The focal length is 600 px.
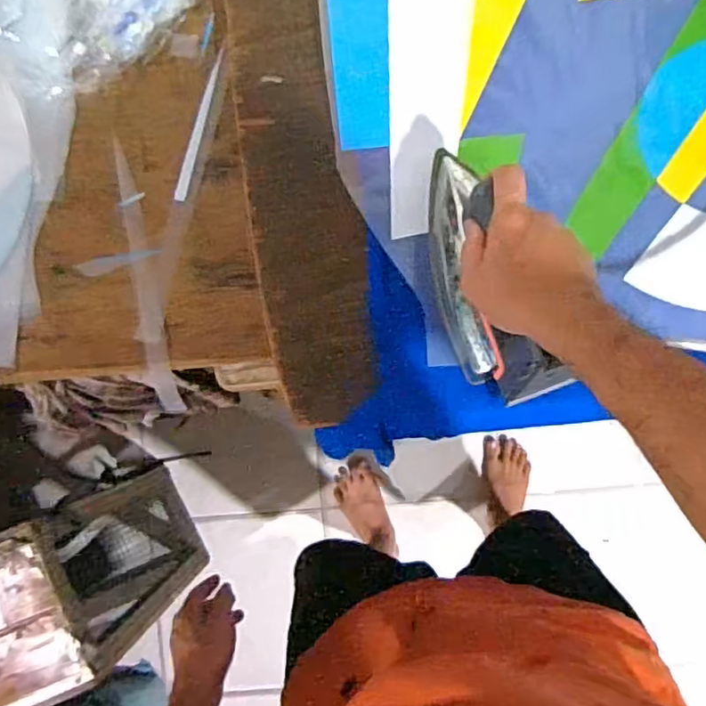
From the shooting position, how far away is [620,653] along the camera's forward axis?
17.86 inches

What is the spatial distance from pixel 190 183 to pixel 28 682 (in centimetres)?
68.5

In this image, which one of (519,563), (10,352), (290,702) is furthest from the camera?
(519,563)

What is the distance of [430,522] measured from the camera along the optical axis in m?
1.32

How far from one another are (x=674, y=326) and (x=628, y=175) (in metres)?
0.14

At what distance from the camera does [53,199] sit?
23.58 inches

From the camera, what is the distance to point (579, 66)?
1.874ft

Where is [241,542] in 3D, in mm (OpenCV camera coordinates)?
(-253, 434, 1342)

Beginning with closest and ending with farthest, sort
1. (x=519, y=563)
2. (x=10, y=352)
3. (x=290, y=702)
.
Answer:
1. (x=290, y=702)
2. (x=10, y=352)
3. (x=519, y=563)

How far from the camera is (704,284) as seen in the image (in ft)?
1.76

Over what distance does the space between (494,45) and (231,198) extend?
0.28 metres

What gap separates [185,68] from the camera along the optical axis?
1.988 feet

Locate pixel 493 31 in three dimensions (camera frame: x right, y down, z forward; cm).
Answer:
(12.9, -29.3, 57.4)

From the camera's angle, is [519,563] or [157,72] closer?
[157,72]

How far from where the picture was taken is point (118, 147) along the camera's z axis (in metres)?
0.60

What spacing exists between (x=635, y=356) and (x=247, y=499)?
1146mm

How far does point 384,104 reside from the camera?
0.57 meters

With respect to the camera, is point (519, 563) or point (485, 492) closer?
point (519, 563)

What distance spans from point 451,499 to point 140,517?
2.222ft

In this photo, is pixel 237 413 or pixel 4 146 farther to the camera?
pixel 237 413

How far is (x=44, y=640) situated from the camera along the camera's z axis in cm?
80.3

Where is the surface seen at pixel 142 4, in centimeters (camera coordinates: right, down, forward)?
(-20.7, -33.8, 60.9)

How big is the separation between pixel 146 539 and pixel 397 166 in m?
1.03
